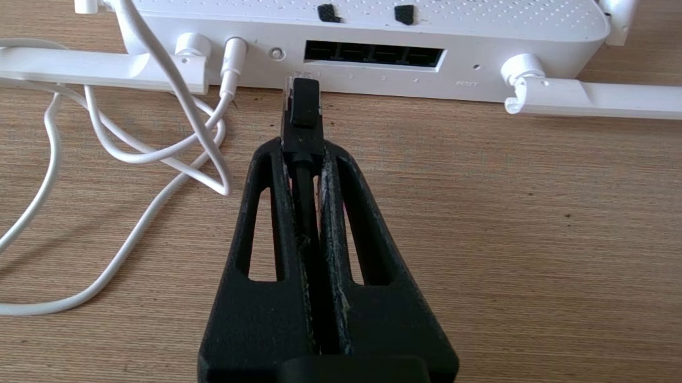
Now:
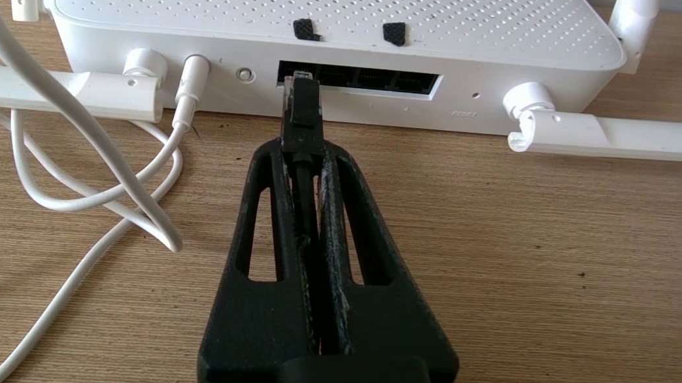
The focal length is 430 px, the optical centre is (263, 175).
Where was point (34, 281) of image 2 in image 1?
[112, 222]
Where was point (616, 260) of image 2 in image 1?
[597, 204]
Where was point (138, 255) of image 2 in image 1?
[194, 202]
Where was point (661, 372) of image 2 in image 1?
[628, 290]
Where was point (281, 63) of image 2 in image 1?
[307, 42]
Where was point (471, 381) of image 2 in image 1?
[470, 296]
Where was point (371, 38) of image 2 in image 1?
[384, 19]
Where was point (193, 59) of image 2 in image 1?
[233, 40]
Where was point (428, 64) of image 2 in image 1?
[434, 40]
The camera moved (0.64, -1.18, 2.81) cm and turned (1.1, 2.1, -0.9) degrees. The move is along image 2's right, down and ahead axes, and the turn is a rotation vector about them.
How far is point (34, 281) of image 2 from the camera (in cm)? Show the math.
Same point in image 1: (112, 222)
Lens distortion: small
Without the rotation = (112, 222) rotated by (-1.1, -2.1, 0.9) degrees = (93, 229)
Shift in x = 93 - 34 = 59 px
Pixels from centre = 93 - 263 = -170 px
Depth = (focal length * move right - pixels from centre * move ahead) / shift = (430 * 0.64 - (-170) * 2.81) / 59 = (275.2 - (-477.7)) / 59 = 752.9 / 59 = 12.8 cm
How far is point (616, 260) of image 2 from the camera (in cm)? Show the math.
Same point in image 1: (597, 204)
Lens distortion: small
Without the rotation = (597, 204) rotated by (-1.1, -2.1, 0.9) degrees = (572, 216)
Shift in x = 572 - 616 = -44 px
Pixels from centre = 572 - 263 = 309 px
Depth = (focal length * move right - pixels from centre * move ahead) / shift = (430 * 0.64 - 309 * 2.81) / (-44) = (275.2 - 868.29) / (-44) = -593.09 / (-44) = 13.5 cm
